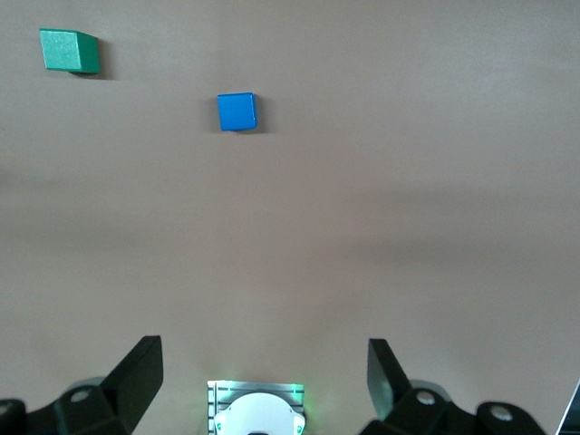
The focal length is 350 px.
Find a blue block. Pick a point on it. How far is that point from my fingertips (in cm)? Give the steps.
Where the fingertips would meet: at (269, 346), depth ≈ 16.4 cm
Blue block: at (236, 108), depth ≈ 49.6 cm
Forward = object depth - fingertip depth = 49.6 - 16.4 = 33.2 cm
Right of the fingertips ≈ -6.8 cm
Down from the fingertips ≈ -21.7 cm
Distance = √(forward² + right² + down²) = √(33.2² + (-6.8)² + (-21.7)²) = 40.2 cm
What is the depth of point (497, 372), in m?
0.718
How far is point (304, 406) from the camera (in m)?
0.739
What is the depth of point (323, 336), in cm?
68.1
